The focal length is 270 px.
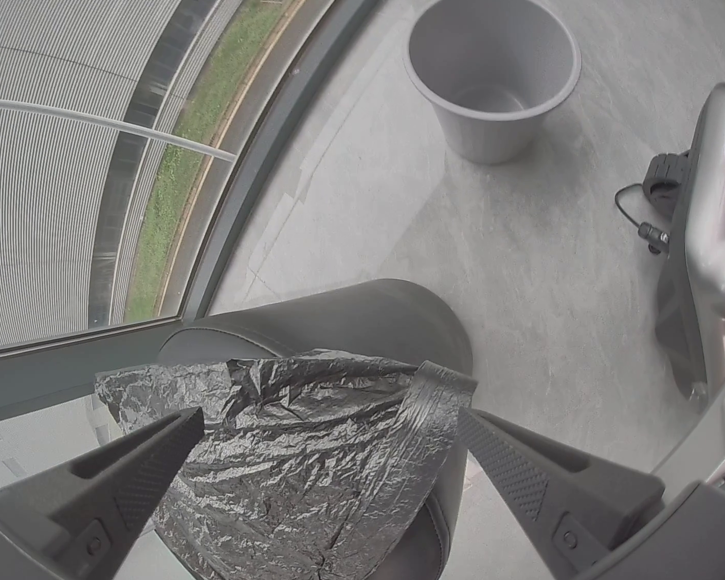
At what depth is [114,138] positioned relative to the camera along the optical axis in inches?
13.04

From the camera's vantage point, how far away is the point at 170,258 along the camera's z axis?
2.078 feet

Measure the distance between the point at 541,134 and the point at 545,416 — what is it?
0.554 metres

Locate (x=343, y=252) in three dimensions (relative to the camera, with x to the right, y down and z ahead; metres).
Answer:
(-0.042, -0.085, 0.598)

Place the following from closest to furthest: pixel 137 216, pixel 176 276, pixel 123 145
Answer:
pixel 123 145, pixel 137 216, pixel 176 276

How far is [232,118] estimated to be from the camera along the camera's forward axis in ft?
1.699

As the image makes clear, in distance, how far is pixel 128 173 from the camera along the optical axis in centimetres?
39.9

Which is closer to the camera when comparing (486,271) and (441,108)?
(441,108)

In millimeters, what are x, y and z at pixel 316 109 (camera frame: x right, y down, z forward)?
(-104, -448, 572)

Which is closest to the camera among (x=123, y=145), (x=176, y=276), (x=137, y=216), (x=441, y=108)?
(x=441, y=108)

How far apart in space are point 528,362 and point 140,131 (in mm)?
904

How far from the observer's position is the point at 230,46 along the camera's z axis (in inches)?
15.24

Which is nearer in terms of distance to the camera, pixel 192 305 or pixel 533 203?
pixel 533 203

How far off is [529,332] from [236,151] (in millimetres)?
792

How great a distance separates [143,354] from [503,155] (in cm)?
99.2

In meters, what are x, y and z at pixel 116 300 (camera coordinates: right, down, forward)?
(-0.670, 0.035, 0.545)

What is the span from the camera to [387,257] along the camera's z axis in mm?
563

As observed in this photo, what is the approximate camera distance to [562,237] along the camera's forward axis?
0.434 metres

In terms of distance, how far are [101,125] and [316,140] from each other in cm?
47.4

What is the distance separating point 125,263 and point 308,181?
0.520 meters

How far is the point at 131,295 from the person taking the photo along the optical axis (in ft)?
1.911

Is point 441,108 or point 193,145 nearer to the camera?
point 441,108

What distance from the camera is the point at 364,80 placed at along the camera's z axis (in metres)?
0.522
